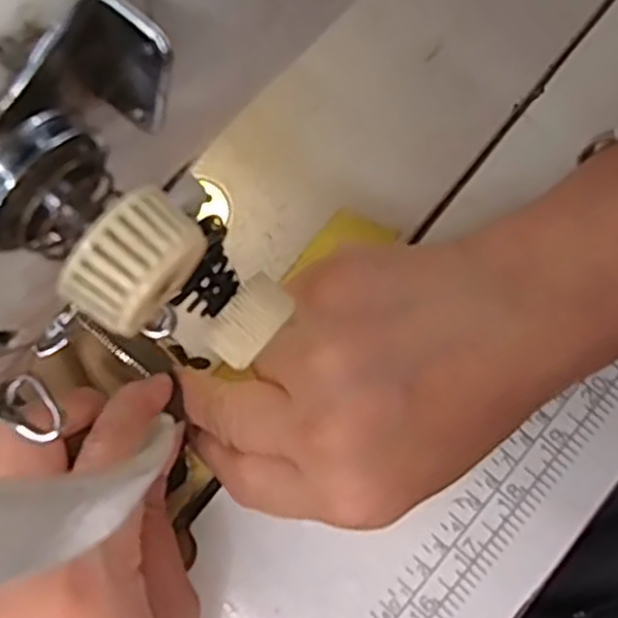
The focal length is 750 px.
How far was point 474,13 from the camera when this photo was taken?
0.959ft

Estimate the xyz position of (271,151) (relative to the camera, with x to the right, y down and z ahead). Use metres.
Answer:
(-0.015, -0.062, 0.290)

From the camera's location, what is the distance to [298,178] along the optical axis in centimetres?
29.1

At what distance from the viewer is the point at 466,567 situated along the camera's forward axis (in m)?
0.287

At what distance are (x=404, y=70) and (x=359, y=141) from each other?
34 millimetres

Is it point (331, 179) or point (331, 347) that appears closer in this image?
point (331, 347)

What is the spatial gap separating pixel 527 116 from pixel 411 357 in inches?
5.18

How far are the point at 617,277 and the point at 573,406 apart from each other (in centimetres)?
7.8

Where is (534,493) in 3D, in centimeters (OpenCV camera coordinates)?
(8.2, 6.6, 28.8)

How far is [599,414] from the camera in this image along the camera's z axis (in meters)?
0.289

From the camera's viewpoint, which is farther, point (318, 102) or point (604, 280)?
point (318, 102)

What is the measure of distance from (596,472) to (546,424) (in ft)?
0.077

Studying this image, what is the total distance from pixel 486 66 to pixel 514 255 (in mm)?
105

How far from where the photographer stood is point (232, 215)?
0.291 meters

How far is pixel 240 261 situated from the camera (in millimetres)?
291

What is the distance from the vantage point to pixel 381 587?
28.7 cm

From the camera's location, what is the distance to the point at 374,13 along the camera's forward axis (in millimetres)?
290

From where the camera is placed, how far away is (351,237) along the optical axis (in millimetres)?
290

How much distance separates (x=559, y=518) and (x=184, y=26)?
0.813 feet

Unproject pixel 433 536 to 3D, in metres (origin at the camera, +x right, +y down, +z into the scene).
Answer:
(0.045, 0.081, 0.288)
